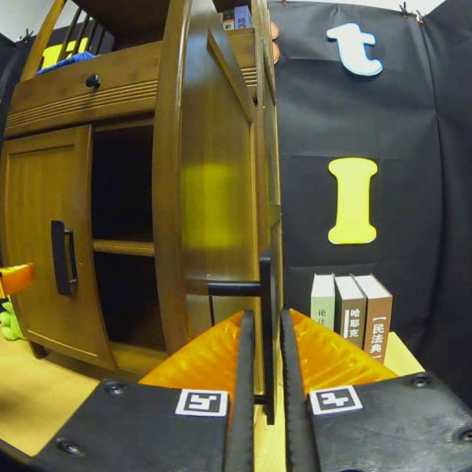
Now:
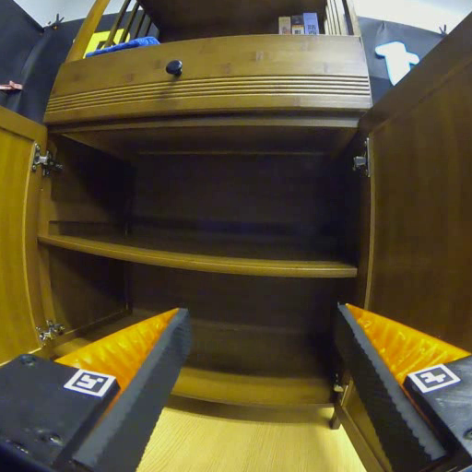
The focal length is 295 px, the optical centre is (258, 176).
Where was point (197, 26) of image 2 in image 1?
[147, 29]
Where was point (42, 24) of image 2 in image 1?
[14, 39]
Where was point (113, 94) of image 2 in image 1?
[52, 108]
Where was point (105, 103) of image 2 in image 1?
[46, 116]
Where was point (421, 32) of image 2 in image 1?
[379, 12]
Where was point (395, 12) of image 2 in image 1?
out of view
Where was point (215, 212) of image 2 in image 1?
hidden
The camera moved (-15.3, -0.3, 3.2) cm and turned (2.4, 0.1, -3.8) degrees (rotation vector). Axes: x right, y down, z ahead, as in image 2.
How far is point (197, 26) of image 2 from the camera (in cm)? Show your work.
Match in image 1: (147, 29)
Lens distortion: too large to triangulate
Depth ≈ 88.4 cm
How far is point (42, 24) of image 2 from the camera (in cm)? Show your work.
Match in image 1: (14, 39)
Lens distortion: too large to triangulate
Depth ≈ 94.0 cm
